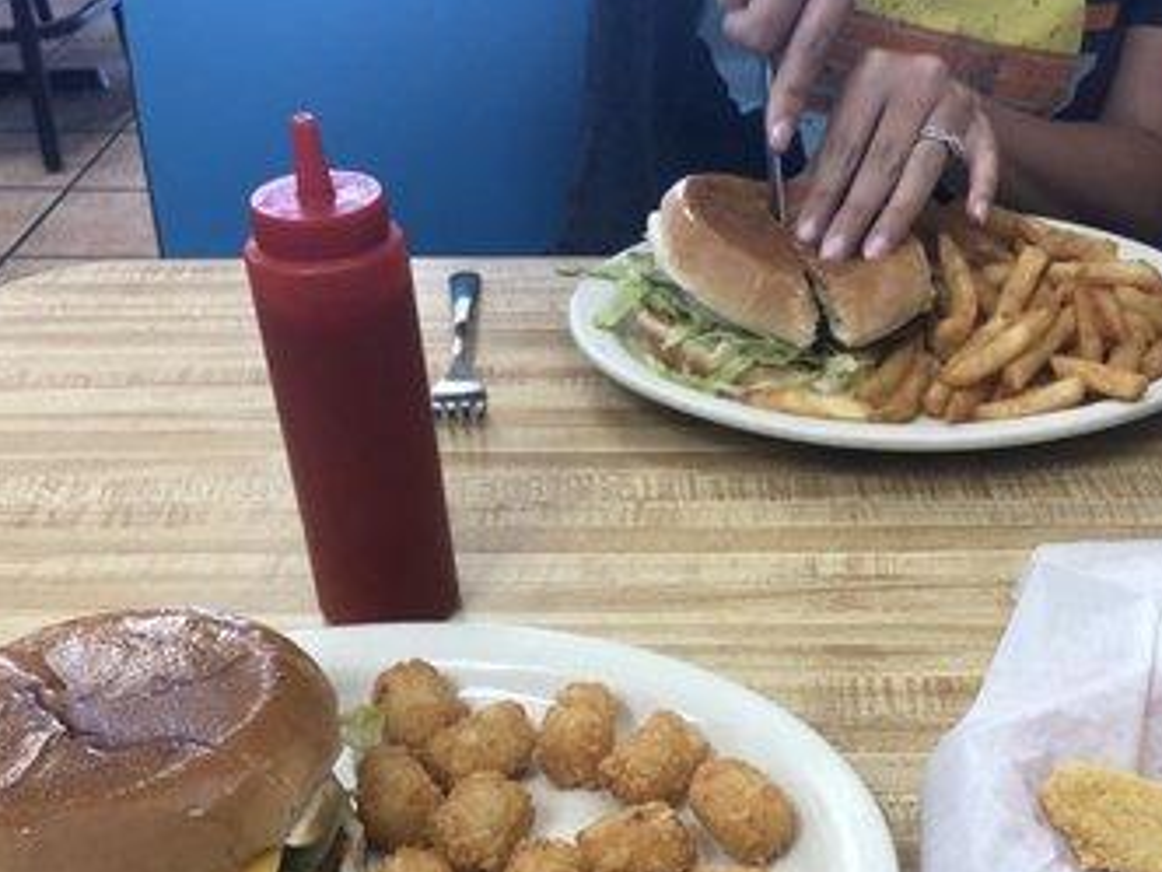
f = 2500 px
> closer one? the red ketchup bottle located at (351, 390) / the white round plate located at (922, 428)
the red ketchup bottle
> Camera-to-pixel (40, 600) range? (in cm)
about 90.1 cm
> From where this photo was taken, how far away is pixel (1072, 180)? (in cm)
about 130.3 cm
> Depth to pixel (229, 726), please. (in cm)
about 71.6 cm
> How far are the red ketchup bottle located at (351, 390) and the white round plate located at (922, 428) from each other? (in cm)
about 26.1 cm
